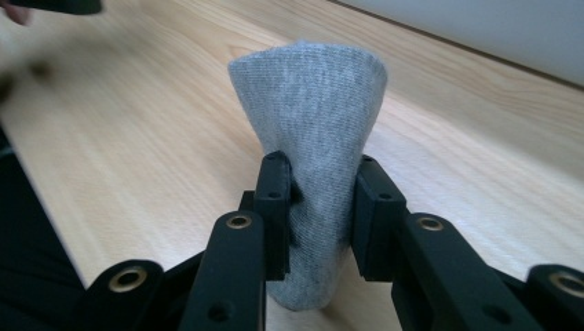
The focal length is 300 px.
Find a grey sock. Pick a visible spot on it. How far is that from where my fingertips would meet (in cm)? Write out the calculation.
Where the fingertips would meet: at (314, 188), depth ~ 11.2 cm
Grey sock: at (309, 86), depth ~ 7.5 cm
Forward = object depth - fingertip depth = 7.5 - 11.2 = -3.7 cm
Right of the fingertips ~ -0.4 cm
Down from the fingertips ~ -2.8 cm
Total distance = sqrt(forward**2 + right**2 + down**2) = sqrt((-3.7)**2 + (-0.4)**2 + (-2.8)**2) = 4.7 cm
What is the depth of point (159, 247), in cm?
13.6
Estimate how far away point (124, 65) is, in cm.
20.8
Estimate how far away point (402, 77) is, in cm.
15.3
